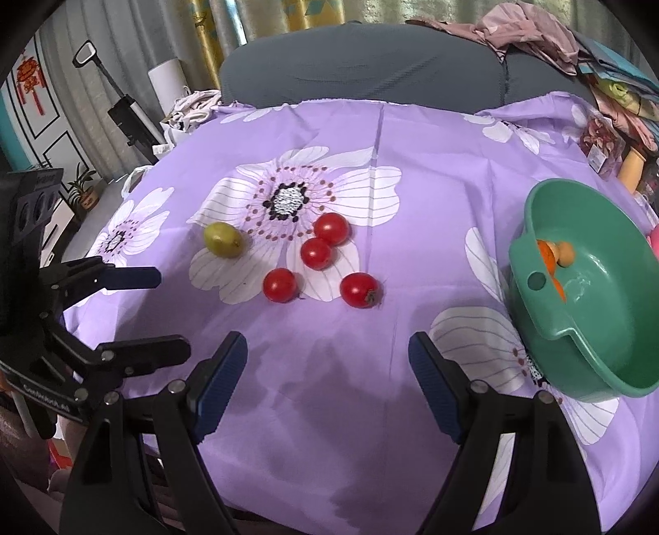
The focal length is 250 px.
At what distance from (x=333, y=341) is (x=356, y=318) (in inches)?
1.01

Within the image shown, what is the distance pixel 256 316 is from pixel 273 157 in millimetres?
244

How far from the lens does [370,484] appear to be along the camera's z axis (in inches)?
3.89

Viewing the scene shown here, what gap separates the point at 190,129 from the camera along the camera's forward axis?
58.4cm

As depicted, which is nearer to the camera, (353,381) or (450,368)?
(450,368)

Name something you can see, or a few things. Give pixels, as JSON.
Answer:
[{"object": "green bowl", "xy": [535, 329]}]

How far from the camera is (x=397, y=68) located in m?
0.424

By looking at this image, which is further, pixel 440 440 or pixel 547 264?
pixel 547 264

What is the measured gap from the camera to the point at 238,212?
0.905ft

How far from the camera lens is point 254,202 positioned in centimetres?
27.3

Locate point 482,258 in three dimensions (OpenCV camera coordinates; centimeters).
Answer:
(11.7, -0.8, 17.0)

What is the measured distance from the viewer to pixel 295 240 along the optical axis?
0.823 feet

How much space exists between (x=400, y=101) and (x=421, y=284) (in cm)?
50.2

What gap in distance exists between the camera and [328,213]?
233 millimetres

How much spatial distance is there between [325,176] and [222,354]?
223mm

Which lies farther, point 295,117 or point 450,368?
point 295,117

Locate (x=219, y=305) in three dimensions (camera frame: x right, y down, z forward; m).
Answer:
(-0.101, 0.032, 0.211)

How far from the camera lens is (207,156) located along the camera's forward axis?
0.398m
